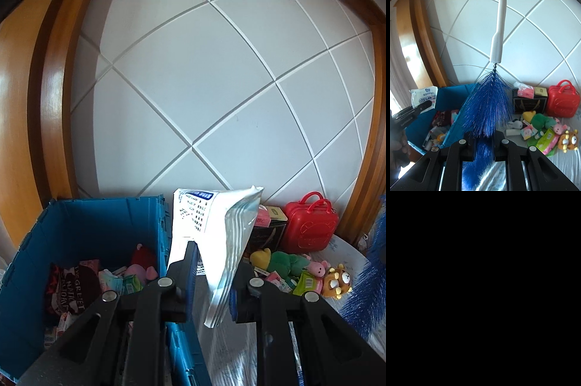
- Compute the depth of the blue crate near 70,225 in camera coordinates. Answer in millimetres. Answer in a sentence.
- It's 536 mm away.
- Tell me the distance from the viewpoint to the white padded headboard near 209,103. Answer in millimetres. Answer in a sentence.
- I'd say 578 mm.
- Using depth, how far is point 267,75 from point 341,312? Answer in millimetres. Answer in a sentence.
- That's roughly 983 mm.
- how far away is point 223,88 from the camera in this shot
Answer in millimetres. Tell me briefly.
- About 559 mm.
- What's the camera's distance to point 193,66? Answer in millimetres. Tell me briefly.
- Somewhere near 510 mm.
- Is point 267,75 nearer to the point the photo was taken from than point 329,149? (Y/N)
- Y.
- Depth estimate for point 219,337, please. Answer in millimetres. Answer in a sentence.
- Point 219,337 sits about 415 mm away.
